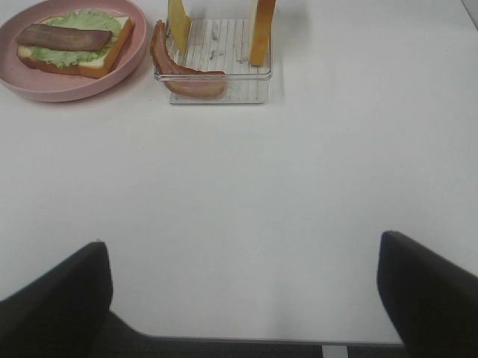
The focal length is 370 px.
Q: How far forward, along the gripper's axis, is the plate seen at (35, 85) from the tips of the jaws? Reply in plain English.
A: The fingertips would come level with the plate seen at (35, 85) after a forward move of 37 cm.
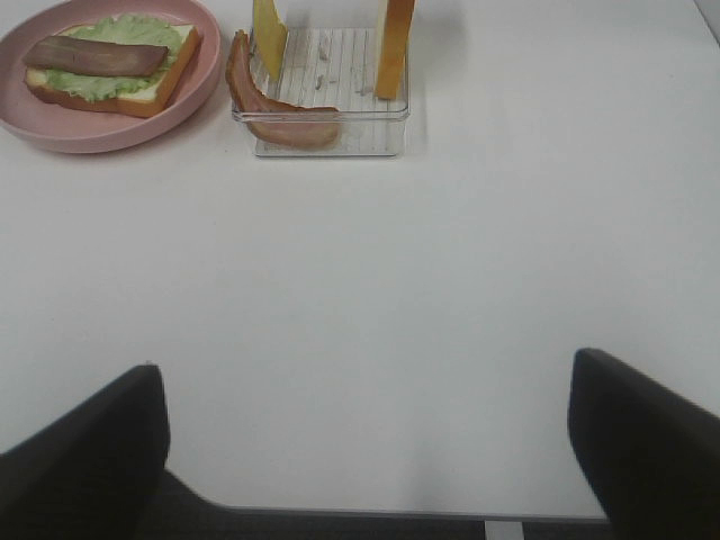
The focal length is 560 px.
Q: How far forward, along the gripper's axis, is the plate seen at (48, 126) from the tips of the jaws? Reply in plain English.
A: The fingertips would come level with the plate seen at (48, 126) after a forward move of 37 cm.
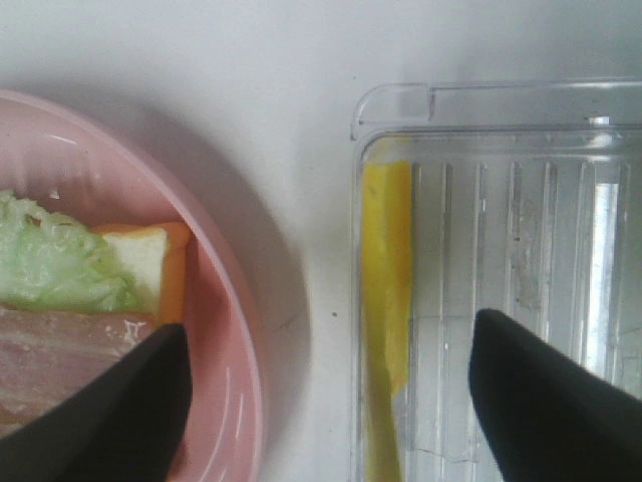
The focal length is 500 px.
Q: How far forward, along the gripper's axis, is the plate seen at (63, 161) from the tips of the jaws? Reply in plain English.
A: The fingertips would come level with the plate seen at (63, 161) after a forward move of 9 cm.
